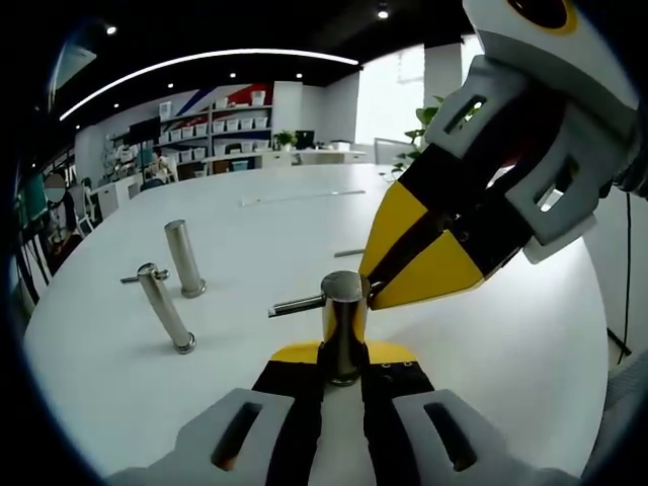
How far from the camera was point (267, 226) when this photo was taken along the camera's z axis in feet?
0.983

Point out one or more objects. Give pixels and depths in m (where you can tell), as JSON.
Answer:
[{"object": "upright metal pin", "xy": [343, 309], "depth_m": 0.080}, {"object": "thin cotter pin", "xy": [296, 302]}]

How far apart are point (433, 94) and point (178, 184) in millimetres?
3022

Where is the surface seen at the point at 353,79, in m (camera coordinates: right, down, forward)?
(0.381, -3.890, 3.811)

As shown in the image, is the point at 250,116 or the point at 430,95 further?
the point at 250,116

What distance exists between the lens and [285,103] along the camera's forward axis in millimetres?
4521

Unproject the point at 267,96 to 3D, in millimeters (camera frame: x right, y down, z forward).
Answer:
(-1756, -3835, 4227)

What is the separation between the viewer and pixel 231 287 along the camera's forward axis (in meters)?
0.174

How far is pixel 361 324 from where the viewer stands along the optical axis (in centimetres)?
8.8

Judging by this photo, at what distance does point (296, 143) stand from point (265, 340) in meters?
3.701

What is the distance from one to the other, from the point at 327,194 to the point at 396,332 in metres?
0.383

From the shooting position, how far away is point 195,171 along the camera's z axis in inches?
156.75

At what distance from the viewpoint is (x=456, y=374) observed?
10.4cm

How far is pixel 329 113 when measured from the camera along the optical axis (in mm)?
4920

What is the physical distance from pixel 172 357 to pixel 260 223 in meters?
0.237

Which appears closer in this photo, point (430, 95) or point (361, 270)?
point (361, 270)

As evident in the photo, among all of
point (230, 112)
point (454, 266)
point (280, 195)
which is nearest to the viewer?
point (454, 266)

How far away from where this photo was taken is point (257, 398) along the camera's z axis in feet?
0.176
